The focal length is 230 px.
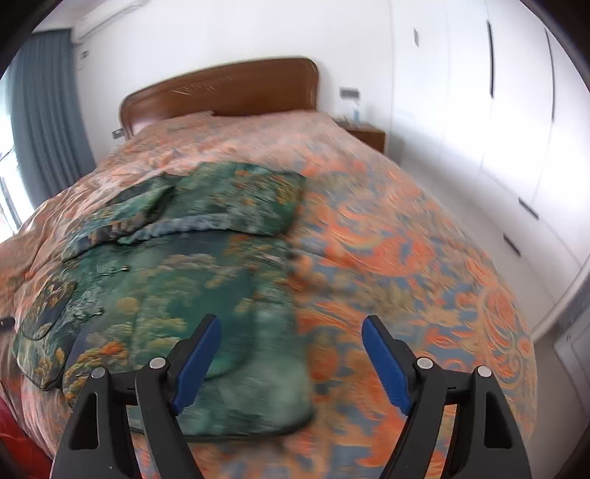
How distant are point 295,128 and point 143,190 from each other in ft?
2.544

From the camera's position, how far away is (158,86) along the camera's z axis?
4.310ft

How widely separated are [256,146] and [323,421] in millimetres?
810

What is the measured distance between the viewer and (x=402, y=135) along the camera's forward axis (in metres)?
1.706

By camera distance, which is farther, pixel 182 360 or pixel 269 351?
pixel 269 351

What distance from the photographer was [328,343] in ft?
0.687

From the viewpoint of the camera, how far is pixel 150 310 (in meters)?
0.222

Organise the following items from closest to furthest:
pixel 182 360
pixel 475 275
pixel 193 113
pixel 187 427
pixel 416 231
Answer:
pixel 182 360, pixel 187 427, pixel 475 275, pixel 416 231, pixel 193 113

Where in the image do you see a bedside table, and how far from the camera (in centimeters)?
(364, 133), 159.3 centimeters

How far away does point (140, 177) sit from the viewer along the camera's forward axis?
2.225 ft

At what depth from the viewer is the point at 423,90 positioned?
49.12 inches

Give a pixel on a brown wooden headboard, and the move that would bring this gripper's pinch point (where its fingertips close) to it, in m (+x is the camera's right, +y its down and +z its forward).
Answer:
(220,93), offset (-0.564, -1.347, 1.319)

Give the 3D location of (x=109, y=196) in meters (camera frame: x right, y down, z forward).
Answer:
(-0.573, -0.185, 0.539)

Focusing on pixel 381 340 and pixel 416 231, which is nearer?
pixel 381 340

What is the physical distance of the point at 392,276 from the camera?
0.275 m

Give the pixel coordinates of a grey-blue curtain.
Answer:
[45, 110]

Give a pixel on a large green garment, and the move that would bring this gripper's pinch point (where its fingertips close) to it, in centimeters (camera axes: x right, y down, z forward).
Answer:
[177, 280], offset (-13.9, -0.4, 12.7)

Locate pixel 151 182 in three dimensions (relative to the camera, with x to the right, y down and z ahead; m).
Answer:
(-0.376, -0.194, 0.512)

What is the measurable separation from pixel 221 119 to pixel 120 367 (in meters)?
1.667

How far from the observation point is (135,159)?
0.966m

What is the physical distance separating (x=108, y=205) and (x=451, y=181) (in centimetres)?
185.8
